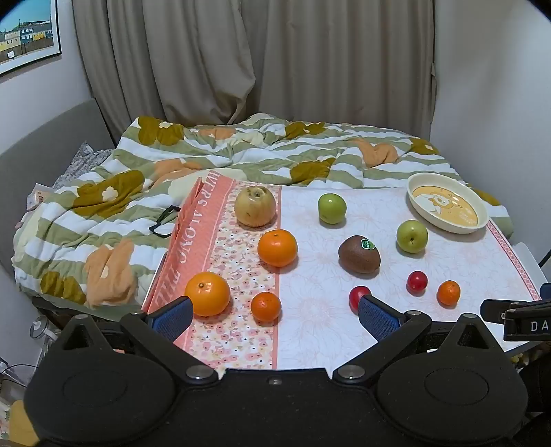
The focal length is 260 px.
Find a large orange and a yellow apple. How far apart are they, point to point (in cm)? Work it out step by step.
Large orange: at (278, 249), depth ≈ 35.8 cm
Yellow apple: at (255, 202), depth ≈ 41.8 cm
Difference in the image plane ≈ 8.2 cm
Depth difference = 41.8 - 35.8 = 6.0 cm
Distance = sqrt(difference in the image plane^2 + depth difference^2) = sqrt(8.2^2 + 6.0^2) = 10.2 cm
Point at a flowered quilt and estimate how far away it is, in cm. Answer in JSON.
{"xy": [89, 249], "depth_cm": 70.1}
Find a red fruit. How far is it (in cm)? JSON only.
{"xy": [417, 280], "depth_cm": 31.8}
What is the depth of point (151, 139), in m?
1.03
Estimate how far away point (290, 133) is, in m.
1.22
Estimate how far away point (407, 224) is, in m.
0.37
